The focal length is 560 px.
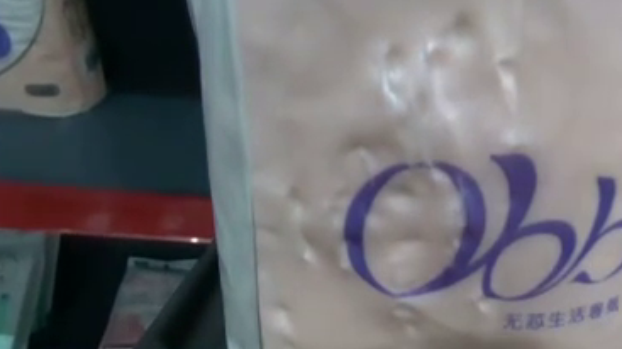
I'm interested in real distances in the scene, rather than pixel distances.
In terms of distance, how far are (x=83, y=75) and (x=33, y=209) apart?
0.450 feet

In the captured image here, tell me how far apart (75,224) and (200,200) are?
0.103m

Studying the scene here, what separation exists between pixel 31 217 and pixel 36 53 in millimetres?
138

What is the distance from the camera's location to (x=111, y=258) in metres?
0.948

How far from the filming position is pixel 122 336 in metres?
0.828

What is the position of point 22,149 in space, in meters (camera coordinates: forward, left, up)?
(0.506, 0.234, 0.019)

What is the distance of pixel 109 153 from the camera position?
505mm

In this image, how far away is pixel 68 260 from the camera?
954 millimetres

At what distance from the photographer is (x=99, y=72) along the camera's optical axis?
56.6 cm

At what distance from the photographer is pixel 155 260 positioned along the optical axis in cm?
93.9

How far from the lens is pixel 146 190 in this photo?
0.469 m

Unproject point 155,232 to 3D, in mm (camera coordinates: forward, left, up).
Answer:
(473, 122, -48)

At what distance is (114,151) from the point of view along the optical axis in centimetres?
50.7

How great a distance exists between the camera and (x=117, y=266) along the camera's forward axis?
36.95 inches

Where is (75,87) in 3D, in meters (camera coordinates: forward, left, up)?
(0.543, 0.206, 0.077)
